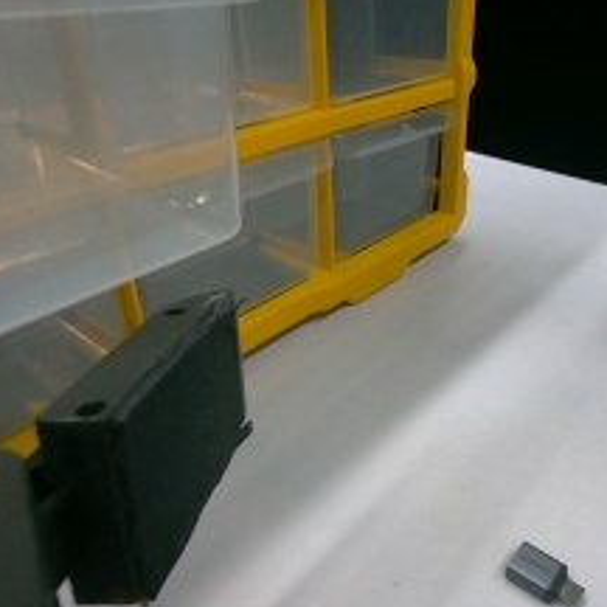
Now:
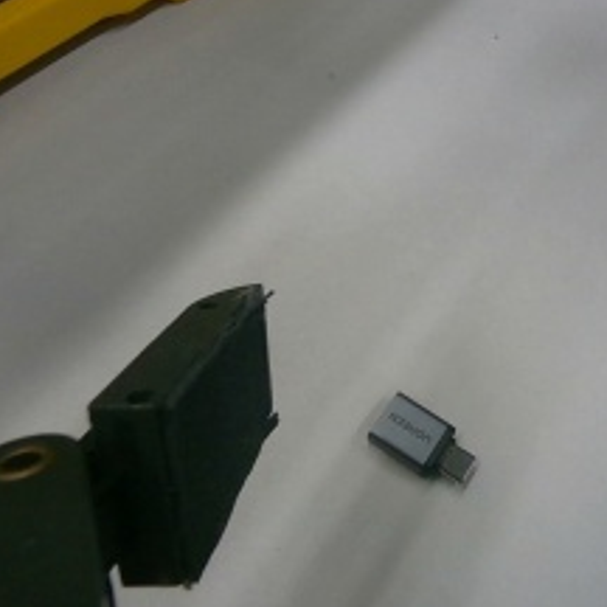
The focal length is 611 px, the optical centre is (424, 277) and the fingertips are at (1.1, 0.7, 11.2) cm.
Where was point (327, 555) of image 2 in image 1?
out of view
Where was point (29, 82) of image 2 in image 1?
[263, 351]
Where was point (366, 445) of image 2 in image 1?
[504, 580]
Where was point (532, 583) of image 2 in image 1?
out of view
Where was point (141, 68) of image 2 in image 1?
[333, 343]
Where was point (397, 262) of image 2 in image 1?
[515, 462]
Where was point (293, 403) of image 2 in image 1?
[451, 551]
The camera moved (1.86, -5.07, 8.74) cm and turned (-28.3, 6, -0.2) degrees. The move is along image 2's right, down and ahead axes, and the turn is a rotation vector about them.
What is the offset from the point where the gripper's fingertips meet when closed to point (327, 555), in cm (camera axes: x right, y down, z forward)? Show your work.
Same point in image 1: out of view, so can't triangulate
Estimated depth ≈ 14.0 cm
Right of the camera = (x − centre x) × depth ÷ focal length = (327 − 424) × 14.0 ÷ 611 = -2.2 cm
Down from the camera = (y − centre y) × depth ÷ focal length = (555 − 277) × 14.0 ÷ 611 = 6.4 cm
Offset = (right, down, depth) − fingertips = (-2.2, 6.4, 14.0) − (1.1, 0.7, 11.2) = (-3.3, 5.7, 2.8) cm
Would the fingertips close on that exact spot? no
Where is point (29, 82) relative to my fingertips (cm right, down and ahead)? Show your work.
Same point in image 1: (263, 351)
Lens distortion: small
With the camera's turn undone = (263, 351) rotated by (28.3, -6, 0.2) degrees = (178, 34)
Shift in x = 178 − 29 = 149 px
Pixels from centre = 178 − 424 = -246 px
Depth = (focal length × move right − pixels from centre × move ahead) ÷ shift = (611 × 1.86 − (-246) × 8.74) ÷ 149 = (1136.46 − (-2150.04)) ÷ 149 = 3286.5 ÷ 149 = 22.1 cm
Right of the camera ≈ -14.5 cm
Down from the camera ≈ -7.1 cm
Offset = (right, down, depth) − fingertips = (-14.5, -7.1, 22.1) − (1.1, 0.7, 11.2) = (-15.6, -7.8, 10.9) cm
Would the fingertips close on that exact spot? no
